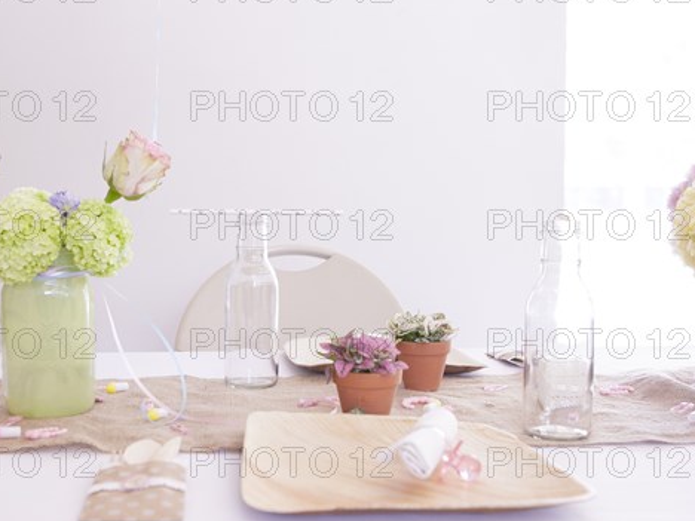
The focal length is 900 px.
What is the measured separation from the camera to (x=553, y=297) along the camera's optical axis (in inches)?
39.9

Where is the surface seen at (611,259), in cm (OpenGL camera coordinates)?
(75, 0, -258)

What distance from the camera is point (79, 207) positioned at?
3.12 ft

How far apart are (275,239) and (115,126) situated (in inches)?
18.4

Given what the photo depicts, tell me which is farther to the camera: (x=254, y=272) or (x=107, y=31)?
(x=107, y=31)

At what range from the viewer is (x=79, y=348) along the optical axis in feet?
3.20

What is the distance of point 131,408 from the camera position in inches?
40.2

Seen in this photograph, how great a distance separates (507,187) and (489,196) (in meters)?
0.05

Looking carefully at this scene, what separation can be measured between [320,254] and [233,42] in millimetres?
665

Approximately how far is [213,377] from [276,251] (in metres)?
0.56

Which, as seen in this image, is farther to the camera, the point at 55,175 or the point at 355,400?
the point at 55,175

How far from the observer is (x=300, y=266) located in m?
2.19

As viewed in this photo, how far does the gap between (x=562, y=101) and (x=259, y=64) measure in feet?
2.58

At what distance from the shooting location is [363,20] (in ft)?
7.33

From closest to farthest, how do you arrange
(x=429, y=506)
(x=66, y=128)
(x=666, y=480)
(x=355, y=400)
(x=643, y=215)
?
(x=429, y=506) → (x=666, y=480) → (x=355, y=400) → (x=66, y=128) → (x=643, y=215)

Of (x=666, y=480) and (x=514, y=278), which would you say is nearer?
(x=666, y=480)

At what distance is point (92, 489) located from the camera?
0.71 meters

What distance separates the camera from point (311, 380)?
4.00ft

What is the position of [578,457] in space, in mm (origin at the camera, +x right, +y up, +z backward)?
(220, -188, -857)

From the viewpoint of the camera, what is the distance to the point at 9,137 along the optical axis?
6.93ft

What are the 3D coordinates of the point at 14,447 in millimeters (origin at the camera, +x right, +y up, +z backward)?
(-317, -178, -850)

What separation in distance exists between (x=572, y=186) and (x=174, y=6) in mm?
1134

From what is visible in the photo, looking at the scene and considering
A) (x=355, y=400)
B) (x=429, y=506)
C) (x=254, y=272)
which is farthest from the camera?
(x=254, y=272)
